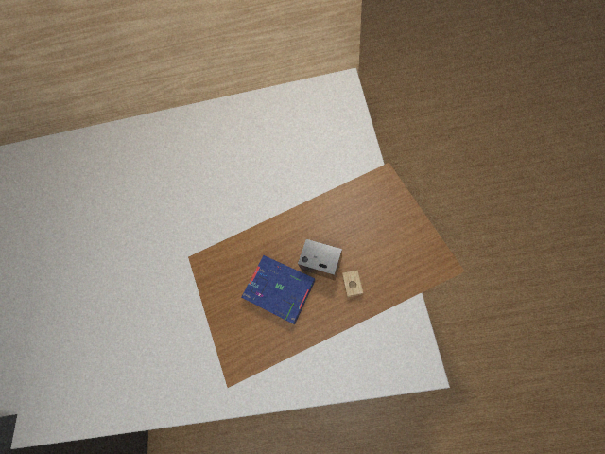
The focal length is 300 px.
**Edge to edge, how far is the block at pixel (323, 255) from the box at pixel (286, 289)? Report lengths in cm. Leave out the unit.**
1.0

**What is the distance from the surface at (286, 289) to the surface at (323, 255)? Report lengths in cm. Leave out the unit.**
13.9

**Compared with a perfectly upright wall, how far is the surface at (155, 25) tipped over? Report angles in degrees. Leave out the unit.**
0

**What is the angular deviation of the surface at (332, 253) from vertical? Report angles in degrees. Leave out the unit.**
90

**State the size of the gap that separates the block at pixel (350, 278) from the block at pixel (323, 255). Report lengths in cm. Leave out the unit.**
1.5

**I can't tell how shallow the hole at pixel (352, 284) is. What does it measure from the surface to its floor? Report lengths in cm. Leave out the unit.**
2.0

